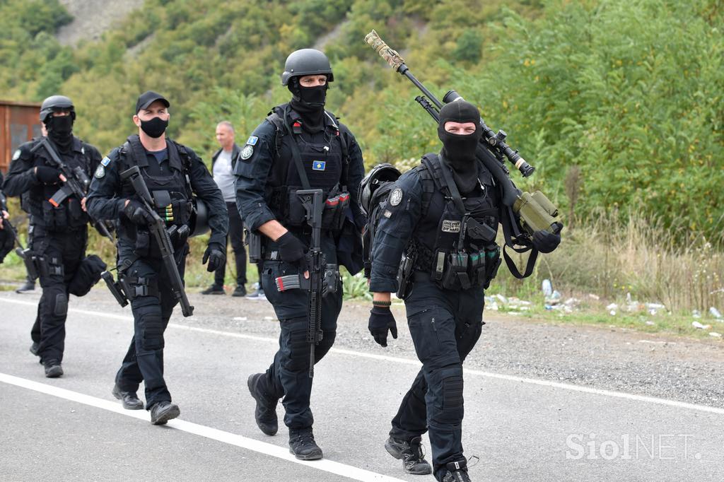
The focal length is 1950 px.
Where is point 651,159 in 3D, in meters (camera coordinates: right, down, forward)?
(3.88, -1.09, 26.17)

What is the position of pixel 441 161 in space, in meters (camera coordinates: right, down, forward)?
(0.40, -0.40, 9.78)

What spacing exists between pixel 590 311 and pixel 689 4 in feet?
32.3

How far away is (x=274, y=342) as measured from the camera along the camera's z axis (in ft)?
58.4

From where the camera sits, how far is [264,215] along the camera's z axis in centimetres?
1067

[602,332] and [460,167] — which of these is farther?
[602,332]

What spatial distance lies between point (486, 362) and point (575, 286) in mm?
7023

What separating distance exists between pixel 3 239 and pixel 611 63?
1381 centimetres

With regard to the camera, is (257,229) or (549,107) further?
(549,107)

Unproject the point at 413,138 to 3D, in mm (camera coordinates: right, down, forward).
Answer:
(968, -1903, 36375)

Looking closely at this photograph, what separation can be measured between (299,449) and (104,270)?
16.5 ft

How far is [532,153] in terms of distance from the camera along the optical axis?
32.3 meters

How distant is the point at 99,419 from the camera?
12477 mm

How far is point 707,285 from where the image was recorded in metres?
21.0

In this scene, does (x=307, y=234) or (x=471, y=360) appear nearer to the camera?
(x=307, y=234)

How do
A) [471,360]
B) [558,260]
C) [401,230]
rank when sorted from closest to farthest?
[401,230] < [471,360] < [558,260]

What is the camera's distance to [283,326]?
1096 cm

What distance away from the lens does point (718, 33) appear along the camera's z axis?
27.5 meters

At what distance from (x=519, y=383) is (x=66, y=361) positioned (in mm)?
4141

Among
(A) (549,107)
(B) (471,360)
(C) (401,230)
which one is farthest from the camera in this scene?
(A) (549,107)

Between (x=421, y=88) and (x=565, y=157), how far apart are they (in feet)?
65.3

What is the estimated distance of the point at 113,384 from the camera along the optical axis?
14555 millimetres

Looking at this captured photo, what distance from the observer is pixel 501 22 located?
47031 mm
